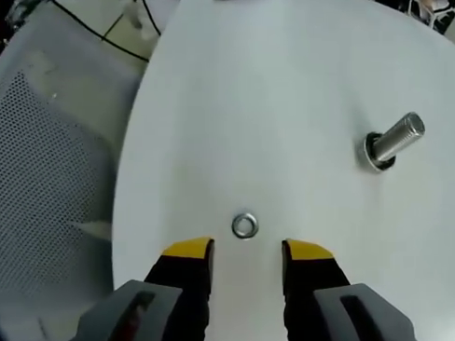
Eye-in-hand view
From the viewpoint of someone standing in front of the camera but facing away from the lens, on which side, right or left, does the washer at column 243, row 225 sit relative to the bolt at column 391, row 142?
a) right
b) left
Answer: b
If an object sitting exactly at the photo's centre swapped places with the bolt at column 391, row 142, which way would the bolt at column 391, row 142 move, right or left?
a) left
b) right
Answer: a
